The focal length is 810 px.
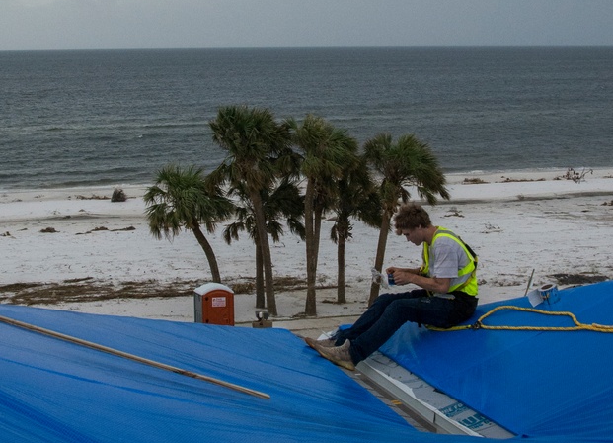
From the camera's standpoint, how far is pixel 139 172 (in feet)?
168

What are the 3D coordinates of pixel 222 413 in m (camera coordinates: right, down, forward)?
(-0.60, 1.36, 5.79)

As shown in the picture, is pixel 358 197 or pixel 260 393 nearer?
pixel 260 393

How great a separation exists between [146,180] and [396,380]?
138 ft

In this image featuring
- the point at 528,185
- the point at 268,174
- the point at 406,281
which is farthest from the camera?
the point at 528,185

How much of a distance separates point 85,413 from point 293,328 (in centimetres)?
906

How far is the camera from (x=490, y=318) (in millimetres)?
8040

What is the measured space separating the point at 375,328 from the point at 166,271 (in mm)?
15862

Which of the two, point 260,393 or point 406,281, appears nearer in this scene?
point 260,393

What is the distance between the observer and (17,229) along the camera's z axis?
2980 centimetres

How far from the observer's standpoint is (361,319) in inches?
320

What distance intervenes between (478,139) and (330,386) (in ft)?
208

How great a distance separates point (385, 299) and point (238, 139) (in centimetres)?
869

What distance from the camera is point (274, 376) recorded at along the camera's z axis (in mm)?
6994

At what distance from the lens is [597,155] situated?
60.2m

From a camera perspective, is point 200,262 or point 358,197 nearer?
point 358,197

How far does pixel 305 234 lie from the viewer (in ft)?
63.8

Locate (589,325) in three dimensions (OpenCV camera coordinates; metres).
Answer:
(2.50, 0.92, 7.31)

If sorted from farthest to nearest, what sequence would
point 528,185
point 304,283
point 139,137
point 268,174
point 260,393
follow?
1. point 139,137
2. point 528,185
3. point 304,283
4. point 268,174
5. point 260,393

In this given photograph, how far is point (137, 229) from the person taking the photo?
2968cm

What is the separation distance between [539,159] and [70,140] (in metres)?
36.6

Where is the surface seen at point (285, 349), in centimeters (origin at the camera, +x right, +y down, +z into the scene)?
(-20, 124, 790)

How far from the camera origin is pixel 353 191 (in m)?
18.0
